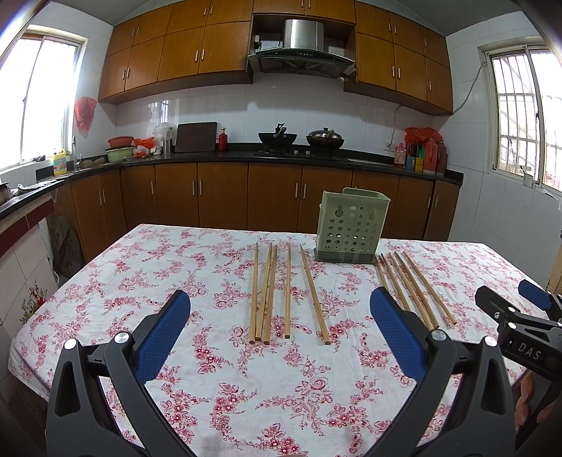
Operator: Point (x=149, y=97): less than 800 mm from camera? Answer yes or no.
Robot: No.
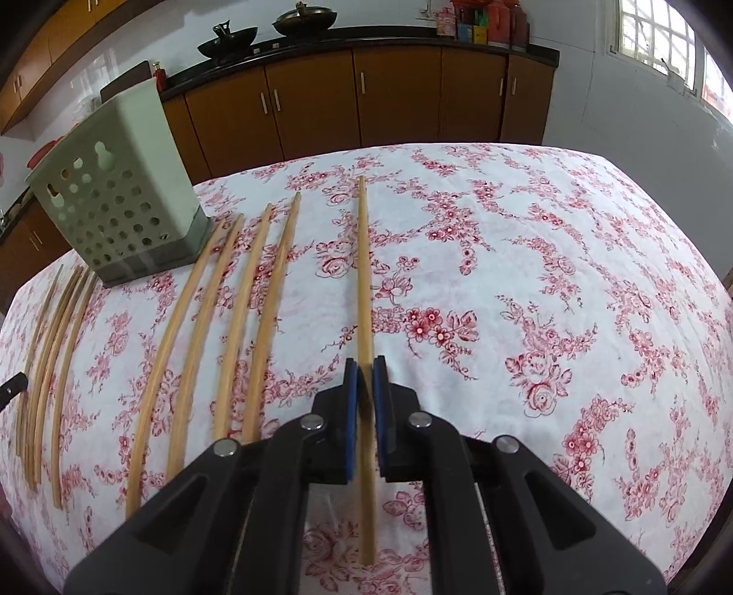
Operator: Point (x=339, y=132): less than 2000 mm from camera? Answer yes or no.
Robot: Yes.
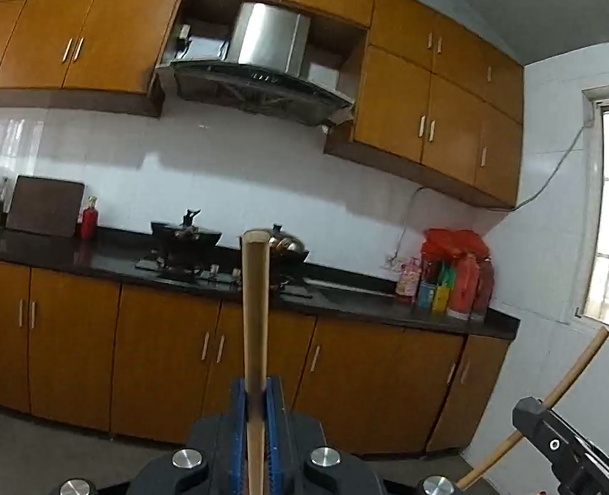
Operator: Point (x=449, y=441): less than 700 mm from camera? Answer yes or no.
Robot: No.
